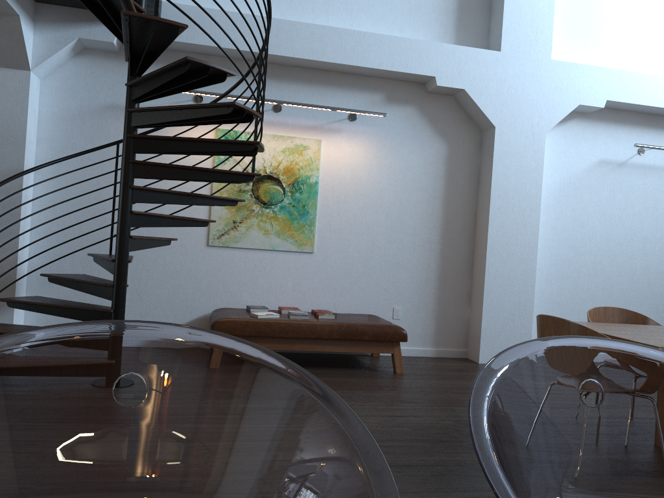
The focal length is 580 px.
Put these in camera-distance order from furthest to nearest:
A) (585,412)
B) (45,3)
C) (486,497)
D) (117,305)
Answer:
(45,3) > (117,305) > (486,497) > (585,412)

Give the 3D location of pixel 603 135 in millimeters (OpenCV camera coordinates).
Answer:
(3192, -1339, 6764)

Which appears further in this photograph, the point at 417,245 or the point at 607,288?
the point at 607,288

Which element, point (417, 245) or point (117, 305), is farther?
point (417, 245)

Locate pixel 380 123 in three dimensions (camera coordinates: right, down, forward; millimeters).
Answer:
(522, -1356, 6215)

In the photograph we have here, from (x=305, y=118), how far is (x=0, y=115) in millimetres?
2847

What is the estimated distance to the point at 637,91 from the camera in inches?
256

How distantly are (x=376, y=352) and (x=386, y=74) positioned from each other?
114 inches

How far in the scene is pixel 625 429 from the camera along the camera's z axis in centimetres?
82

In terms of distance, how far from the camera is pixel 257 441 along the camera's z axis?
0.65m

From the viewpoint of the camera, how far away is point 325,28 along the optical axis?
5775 millimetres

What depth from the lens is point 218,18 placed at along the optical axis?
5.56m

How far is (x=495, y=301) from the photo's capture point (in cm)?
619

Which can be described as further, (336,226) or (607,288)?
(607,288)

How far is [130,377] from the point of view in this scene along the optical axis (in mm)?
4509

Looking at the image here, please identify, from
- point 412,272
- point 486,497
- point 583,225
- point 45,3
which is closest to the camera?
point 486,497

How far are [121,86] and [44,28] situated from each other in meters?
0.80

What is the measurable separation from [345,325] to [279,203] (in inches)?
60.8

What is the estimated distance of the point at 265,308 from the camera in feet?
18.4

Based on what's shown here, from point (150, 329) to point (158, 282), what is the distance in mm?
5309

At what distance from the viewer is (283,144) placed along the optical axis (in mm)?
5999

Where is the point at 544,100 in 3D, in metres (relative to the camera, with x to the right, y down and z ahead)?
(2.32, -1.62, 6.27)

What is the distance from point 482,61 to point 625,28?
2077mm
